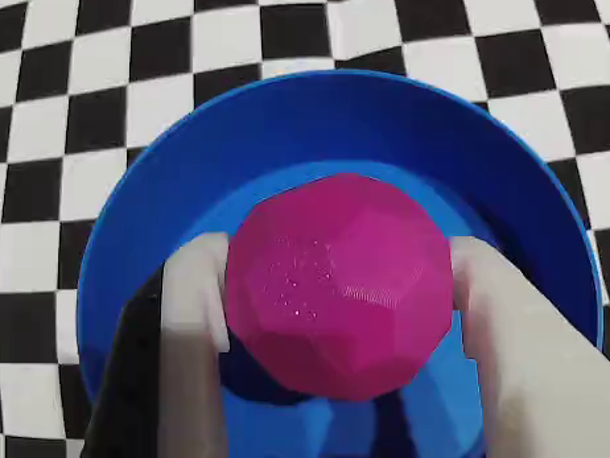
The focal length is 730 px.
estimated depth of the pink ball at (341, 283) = 98 mm.
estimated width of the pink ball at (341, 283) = 34 mm.
